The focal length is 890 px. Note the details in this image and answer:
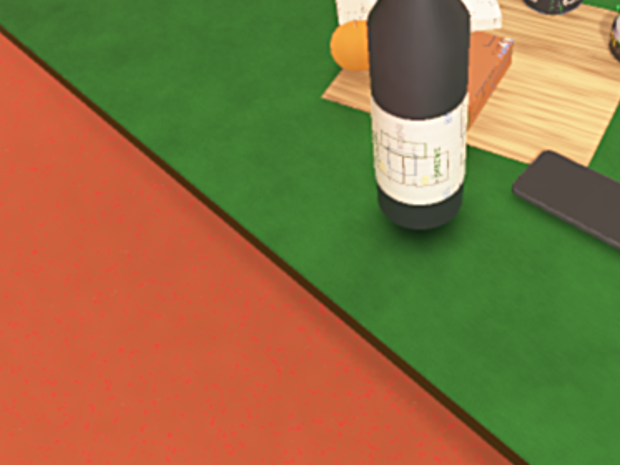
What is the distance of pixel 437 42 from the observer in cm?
71.7

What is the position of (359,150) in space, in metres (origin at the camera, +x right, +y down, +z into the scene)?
(0.055, -0.091, 0.977)

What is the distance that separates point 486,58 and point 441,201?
21.2 centimetres

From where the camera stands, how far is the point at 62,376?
185.7 centimetres

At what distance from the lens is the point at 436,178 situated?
844mm

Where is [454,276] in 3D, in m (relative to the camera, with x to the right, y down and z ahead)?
(0.138, 0.041, 0.865)

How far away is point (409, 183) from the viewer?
2.789ft

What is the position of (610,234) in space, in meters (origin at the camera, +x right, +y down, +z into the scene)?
(0.287, 0.001, 0.867)

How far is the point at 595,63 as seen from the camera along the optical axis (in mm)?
1023

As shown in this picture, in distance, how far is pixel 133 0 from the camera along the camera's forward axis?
1187 mm

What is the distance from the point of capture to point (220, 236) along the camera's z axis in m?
2.04

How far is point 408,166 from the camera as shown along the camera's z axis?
0.83 m

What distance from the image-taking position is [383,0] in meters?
0.72
